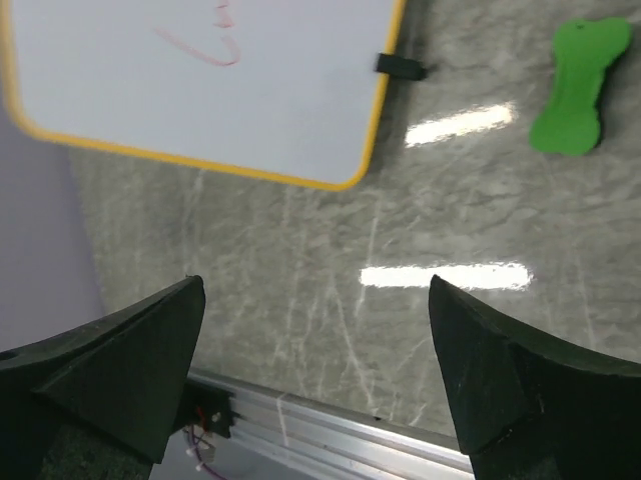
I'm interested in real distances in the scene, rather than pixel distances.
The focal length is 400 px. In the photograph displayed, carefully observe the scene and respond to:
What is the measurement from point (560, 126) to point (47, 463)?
0.265 m

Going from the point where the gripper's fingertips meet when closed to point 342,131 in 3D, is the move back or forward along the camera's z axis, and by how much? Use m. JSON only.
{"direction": "forward", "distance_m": 0.149}

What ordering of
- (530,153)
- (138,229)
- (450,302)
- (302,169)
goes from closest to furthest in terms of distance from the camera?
(450,302) < (530,153) < (302,169) < (138,229)

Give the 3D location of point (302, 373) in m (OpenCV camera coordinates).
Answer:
(-0.029, 0.152, 0.440)

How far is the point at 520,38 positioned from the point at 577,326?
19.3cm

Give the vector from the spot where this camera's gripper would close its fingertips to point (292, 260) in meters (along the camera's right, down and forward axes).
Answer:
(-0.032, 0.005, 0.266)

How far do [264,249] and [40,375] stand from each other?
14.67 inches

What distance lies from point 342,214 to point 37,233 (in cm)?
63.2

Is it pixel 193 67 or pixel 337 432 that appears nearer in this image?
pixel 193 67

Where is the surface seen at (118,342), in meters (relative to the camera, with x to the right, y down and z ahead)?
(-0.049, 0.024, 0.090)

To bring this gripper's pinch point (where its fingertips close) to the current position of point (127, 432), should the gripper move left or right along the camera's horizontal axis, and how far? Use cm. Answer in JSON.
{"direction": "left", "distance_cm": 4.3}

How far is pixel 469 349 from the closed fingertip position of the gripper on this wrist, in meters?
0.062

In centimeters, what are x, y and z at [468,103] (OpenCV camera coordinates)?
(9.8, -9.5, 27.6)

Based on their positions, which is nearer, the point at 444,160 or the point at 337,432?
the point at 444,160

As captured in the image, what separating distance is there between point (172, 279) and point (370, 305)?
1.118 ft

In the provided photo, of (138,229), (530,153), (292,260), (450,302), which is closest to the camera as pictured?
(450,302)

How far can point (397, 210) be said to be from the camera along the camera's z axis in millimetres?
328

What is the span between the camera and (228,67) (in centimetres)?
28.2

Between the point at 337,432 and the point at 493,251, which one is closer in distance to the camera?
the point at 493,251

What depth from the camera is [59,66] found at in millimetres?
283

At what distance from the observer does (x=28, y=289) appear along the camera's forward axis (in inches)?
27.01

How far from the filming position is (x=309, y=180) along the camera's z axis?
311 millimetres

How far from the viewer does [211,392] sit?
1.808ft

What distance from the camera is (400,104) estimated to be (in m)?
0.308

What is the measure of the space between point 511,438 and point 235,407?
517 mm

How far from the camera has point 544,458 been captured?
0.072 metres

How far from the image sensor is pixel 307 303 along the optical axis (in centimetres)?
41.4
